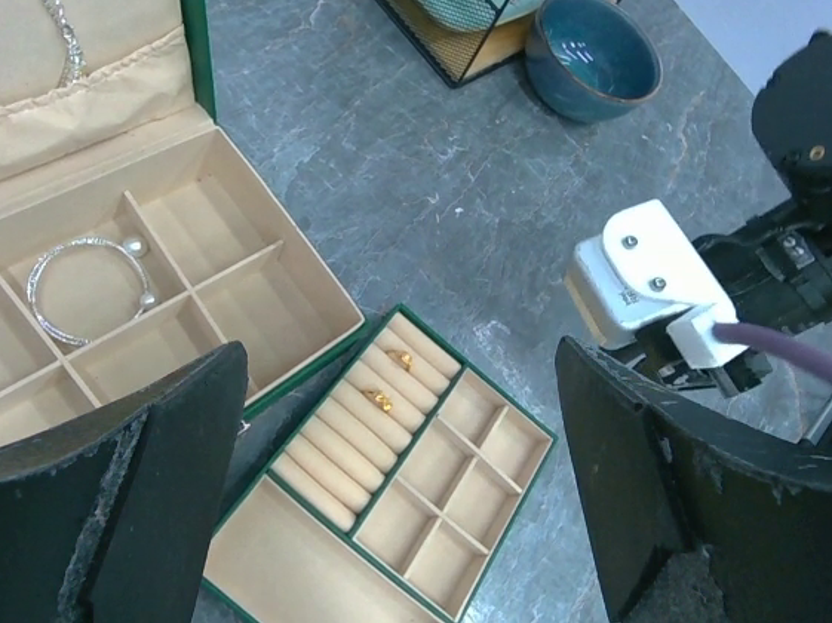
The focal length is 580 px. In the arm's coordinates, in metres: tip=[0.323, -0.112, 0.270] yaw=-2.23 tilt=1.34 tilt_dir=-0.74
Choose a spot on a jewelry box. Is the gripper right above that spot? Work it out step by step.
Jewelry box: at (370, 530)
Going straight down, the gripper lands at: (284, 473)
Error right in the image ≈ 0.058 m
Error up in the image ≈ -0.031 m
Image right, in the arm's axes = (cos(yaw), sin(yaw)) = (cos(-2.23), sin(-2.23)) = (-0.612, -0.790)
Image up, in the arm's axes = (-sin(yaw), cos(yaw)) = (0.790, -0.612)
Move = error right * image right + error up * image up = 0.058 * (-0.612, -0.790) + (-0.031) * (0.790, -0.612) = (-0.060, -0.027) m
Goal = tip + move = (0.323, -0.112) + (-0.060, -0.027) = (0.263, -0.139) m
Length of the move = sqrt((-0.060)^2 + (-0.027)^2) = 0.066 m
Lined up (within 0.02 m)? 0.066 >= 0.02, so no
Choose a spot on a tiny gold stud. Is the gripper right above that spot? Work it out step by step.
Tiny gold stud: at (399, 356)
Going straight down, the gripper lands at: (284, 473)
Error right in the image ≈ 0.073 m
Error up in the image ≈ 0.081 m
Image right, in the arm's axes = (cos(yaw), sin(yaw)) = (cos(-2.23), sin(-2.23)) = (-0.612, -0.790)
Image up, in the arm's axes = (-sin(yaw), cos(yaw)) = (0.790, -0.612)
Move = error right * image right + error up * image up = 0.073 * (-0.612, -0.790) + 0.081 * (0.790, -0.612) = (0.019, -0.107) m
Goal = tip + move = (0.323, -0.112) + (0.019, -0.107) = (0.342, -0.219) m
Length of the move = sqrt(0.019^2 + (-0.107)^2) = 0.109 m
Lined up (within 0.02 m)? 0.109 >= 0.02, so no
